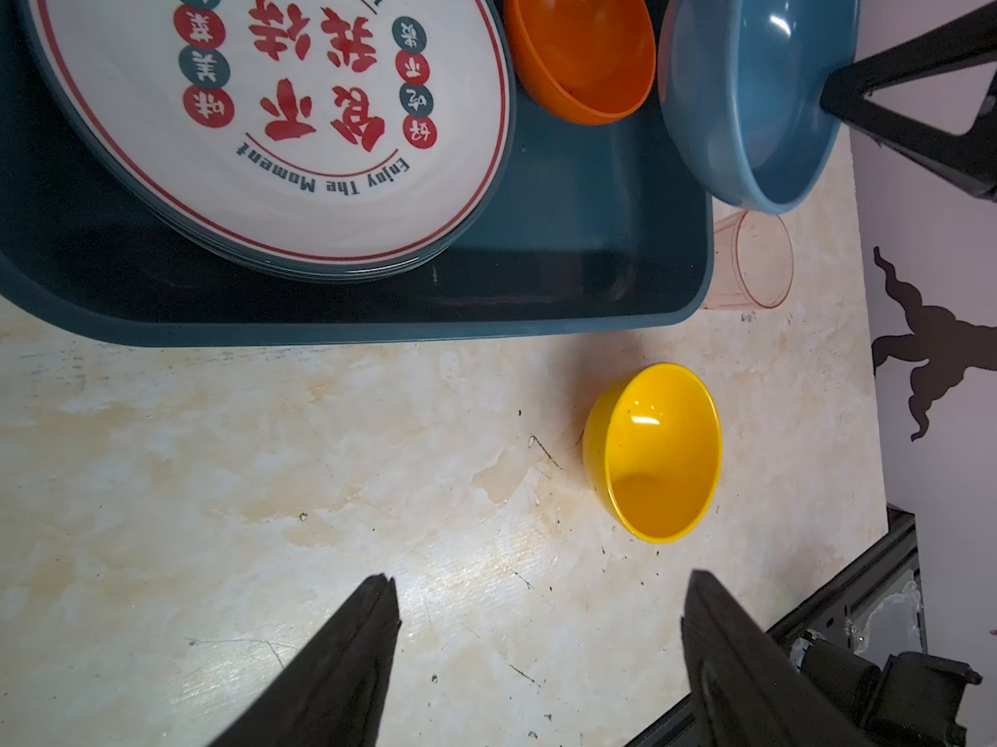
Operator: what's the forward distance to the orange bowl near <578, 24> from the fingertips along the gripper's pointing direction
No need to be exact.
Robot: About 304 mm.
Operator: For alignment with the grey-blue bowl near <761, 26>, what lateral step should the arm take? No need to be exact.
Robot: Right: 111 mm.
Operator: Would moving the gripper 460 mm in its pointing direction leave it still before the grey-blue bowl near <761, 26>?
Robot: No.
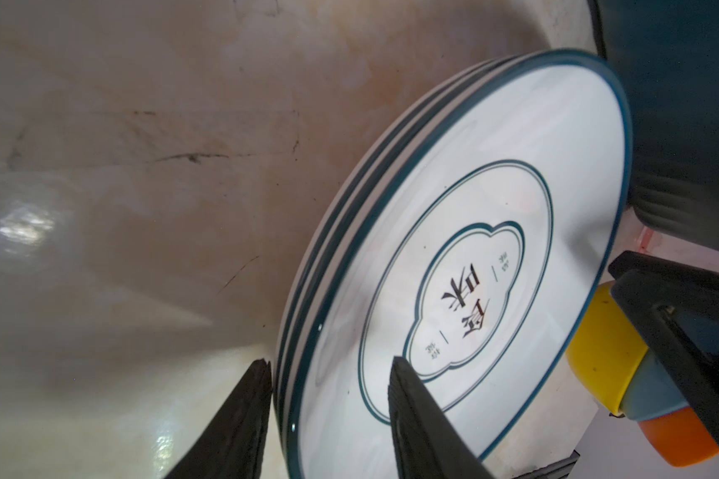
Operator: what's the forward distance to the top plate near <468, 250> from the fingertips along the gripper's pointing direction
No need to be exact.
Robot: About 41 mm.
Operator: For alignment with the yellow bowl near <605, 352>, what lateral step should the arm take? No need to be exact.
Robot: Right: 220 mm.
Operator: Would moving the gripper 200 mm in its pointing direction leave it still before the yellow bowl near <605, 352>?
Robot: No.
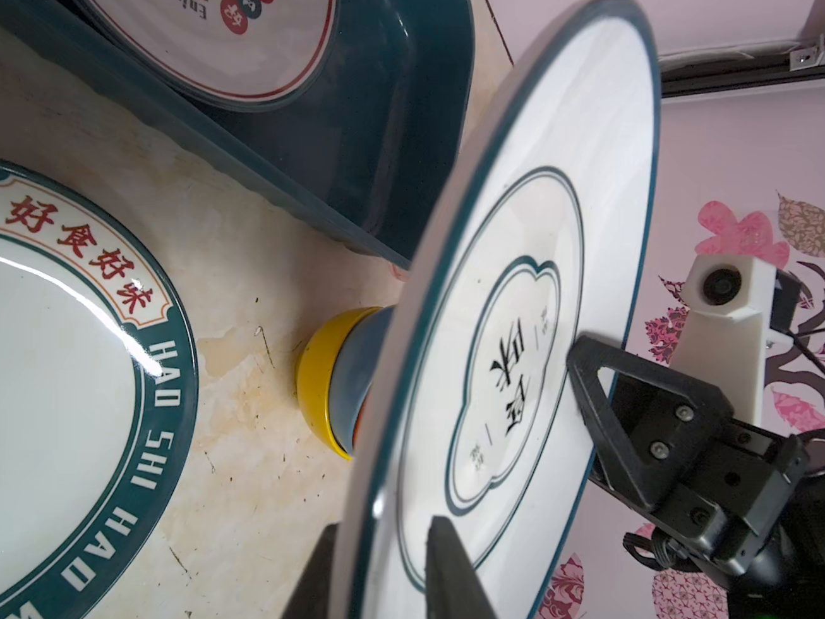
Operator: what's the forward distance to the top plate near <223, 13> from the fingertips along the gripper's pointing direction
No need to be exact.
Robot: About 224 mm.
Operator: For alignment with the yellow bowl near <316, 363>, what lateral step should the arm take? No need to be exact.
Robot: Left: 43 mm.
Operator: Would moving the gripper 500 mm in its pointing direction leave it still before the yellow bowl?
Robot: No.
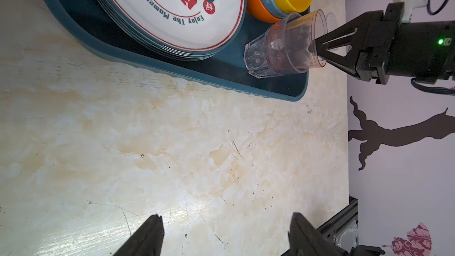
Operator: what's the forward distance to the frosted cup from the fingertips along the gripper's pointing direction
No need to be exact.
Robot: About 215 mm.
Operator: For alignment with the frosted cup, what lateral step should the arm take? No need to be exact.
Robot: Right: 89 mm.
